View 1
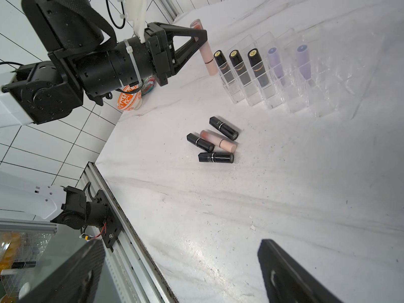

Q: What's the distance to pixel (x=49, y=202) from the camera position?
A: Depth: 338 mm.
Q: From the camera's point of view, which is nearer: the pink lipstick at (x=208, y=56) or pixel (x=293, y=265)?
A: The nearer one is pixel (x=293, y=265).
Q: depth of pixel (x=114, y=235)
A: I'd say 448 mm.
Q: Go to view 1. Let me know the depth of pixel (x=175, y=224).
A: That's 376 mm.
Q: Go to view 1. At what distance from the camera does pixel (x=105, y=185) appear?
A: Depth: 579 mm.
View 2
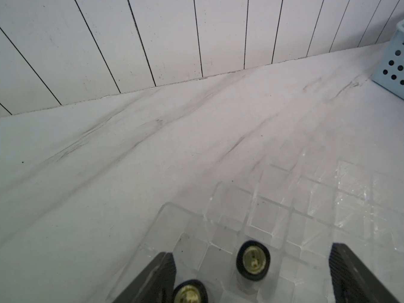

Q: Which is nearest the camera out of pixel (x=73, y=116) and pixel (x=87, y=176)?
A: Pixel (x=87, y=176).
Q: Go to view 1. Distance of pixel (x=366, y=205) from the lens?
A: Depth: 246 mm.
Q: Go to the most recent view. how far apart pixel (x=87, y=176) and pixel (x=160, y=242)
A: They're about 106 mm apart.
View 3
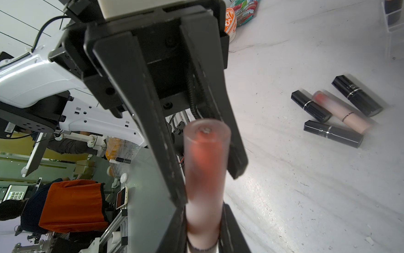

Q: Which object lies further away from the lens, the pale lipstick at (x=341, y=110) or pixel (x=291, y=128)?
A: The more distant is pixel (x=291, y=128).
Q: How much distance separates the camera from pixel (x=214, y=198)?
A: Approximately 70 mm.
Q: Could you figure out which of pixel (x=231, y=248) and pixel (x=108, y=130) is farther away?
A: My answer is pixel (x=108, y=130).
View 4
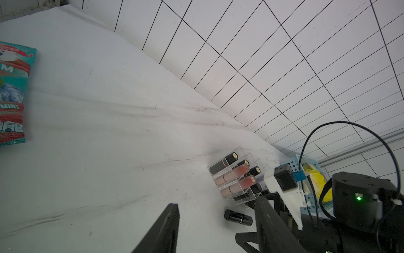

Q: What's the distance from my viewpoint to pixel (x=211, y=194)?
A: Its depth is about 322 mm.
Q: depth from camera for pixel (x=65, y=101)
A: Pixel (x=65, y=101) sits about 226 mm away.
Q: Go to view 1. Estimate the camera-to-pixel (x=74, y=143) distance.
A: Around 645 mm.
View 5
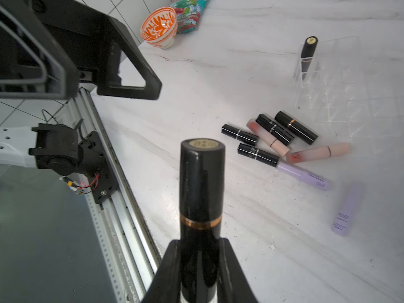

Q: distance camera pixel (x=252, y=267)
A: Estimated at 286 mm.
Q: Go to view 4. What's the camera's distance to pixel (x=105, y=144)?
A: About 234 mm.
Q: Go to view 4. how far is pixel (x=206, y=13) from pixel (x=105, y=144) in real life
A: Roughly 369 mm.
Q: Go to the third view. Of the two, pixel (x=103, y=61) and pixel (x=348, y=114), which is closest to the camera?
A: Should be pixel (x=103, y=61).
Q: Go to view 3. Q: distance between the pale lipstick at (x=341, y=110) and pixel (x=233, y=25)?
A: Around 386 mm, point to point.
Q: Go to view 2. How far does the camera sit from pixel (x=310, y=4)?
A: Around 288 mm.
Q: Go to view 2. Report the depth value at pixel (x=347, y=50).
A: 320 mm or so.
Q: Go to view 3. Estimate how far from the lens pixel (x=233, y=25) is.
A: I'd say 489 mm.
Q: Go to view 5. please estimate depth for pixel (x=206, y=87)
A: It's 427 mm away.
